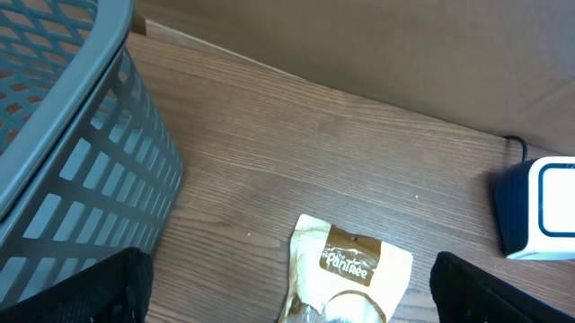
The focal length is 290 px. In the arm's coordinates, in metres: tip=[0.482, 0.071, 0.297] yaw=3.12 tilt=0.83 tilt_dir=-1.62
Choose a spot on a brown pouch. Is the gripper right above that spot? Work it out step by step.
Brown pouch: pixel (350, 269)
Spot straight below the gripper: (279, 274)
Error right in the image ~ 0.087 m
Error up in the image ~ 0.006 m
Image right, in the arm's axes = (cos(yaw), sin(yaw)) = (cos(3.12), sin(3.12)) = (-1.000, 0.022)
Image up, in the arm's axes = (-sin(yaw), cos(yaw)) = (-0.022, -1.000)
Move = error right * image right + error up * image up = 0.087 * (-1.000, 0.022) + 0.006 * (-0.022, -1.000) = (-0.087, -0.004) m
Goal = tip + move = (0.482, 0.071) + (-0.087, -0.004) = (0.395, 0.067) m
Length of the move = sqrt((-0.087)**2 + (-0.004)**2) = 0.087 m
Lined up (within 0.02 m)? 0.087 >= 0.02, so no
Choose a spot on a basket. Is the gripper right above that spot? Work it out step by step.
Basket: pixel (91, 161)
Spot straight below the gripper: (279, 274)
Error right in the image ~ -0.123 m
Error up in the image ~ 0.064 m
Image right, in the arm's axes = (cos(yaw), sin(yaw)) = (cos(3.12), sin(3.12)) = (-1.000, 0.022)
Image up, in the arm's axes = (-sin(yaw), cos(yaw)) = (-0.022, -1.000)
Move = error right * image right + error up * image up = -0.123 * (-1.000, 0.022) + 0.064 * (-0.022, -1.000) = (0.122, -0.067) m
Goal = tip + move = (0.482, 0.071) + (0.122, -0.067) = (0.604, 0.004) m
Length of the move = sqrt(0.122**2 + (-0.067)**2) = 0.139 m
Lined up (within 0.02 m)? 0.139 >= 0.02, so no
